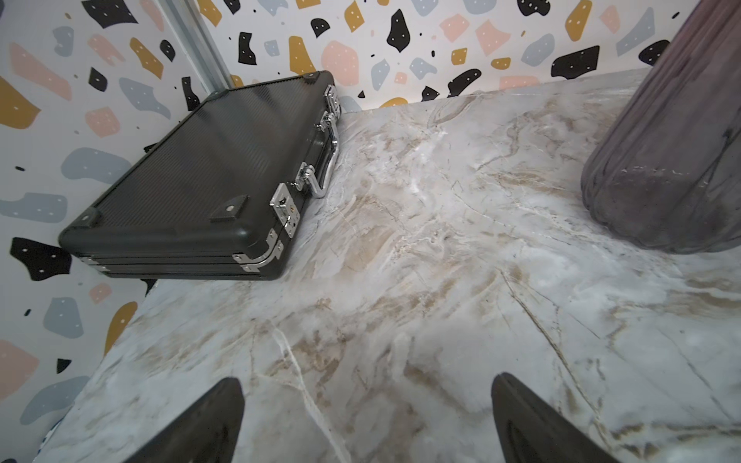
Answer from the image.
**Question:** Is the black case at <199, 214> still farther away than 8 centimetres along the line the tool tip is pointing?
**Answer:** yes

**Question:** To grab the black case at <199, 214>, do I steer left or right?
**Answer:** left

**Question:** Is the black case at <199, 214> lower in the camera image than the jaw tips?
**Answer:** no

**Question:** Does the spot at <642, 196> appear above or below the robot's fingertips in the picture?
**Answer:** above

